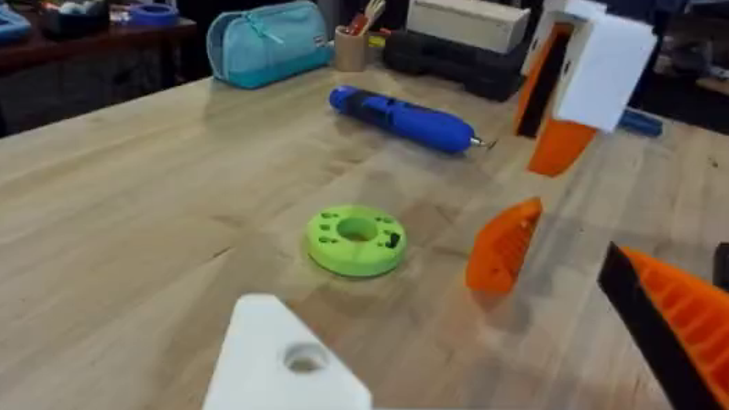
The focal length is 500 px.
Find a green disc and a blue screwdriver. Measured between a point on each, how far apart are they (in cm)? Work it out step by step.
Green disc: pixel (356, 240), depth: about 46.9 cm
Blue screwdriver: pixel (402, 117), depth: about 64.5 cm
Difference across the image: about 16.5 cm
Depth difference = 64.5 - 46.9 = 17.6 cm
Total distance = sqrt(difference across the image^2 + depth difference^2) = sqrt(16.5^2 + 17.6^2) = 24.1 cm
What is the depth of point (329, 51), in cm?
86.5
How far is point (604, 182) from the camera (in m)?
0.633
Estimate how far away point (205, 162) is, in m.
0.561
